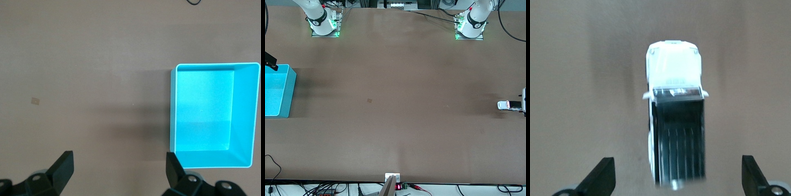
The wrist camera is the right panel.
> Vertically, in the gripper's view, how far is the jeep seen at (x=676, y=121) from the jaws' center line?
Estimate: 3.4 cm up.
